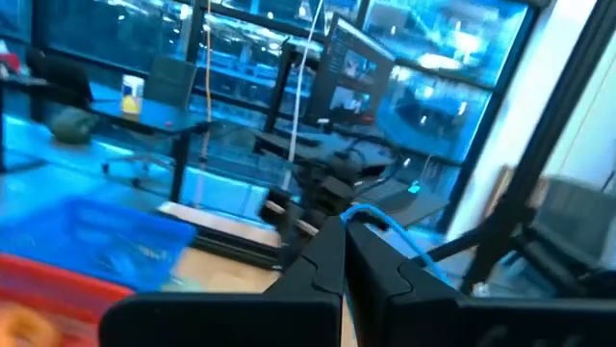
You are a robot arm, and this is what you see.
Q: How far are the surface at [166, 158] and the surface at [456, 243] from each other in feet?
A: I'd say 8 feet.
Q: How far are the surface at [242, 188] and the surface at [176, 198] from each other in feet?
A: I'd say 3 feet.
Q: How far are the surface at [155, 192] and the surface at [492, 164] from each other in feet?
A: I'd say 9 feet.
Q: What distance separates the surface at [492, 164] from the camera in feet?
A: It's about 9 feet away.
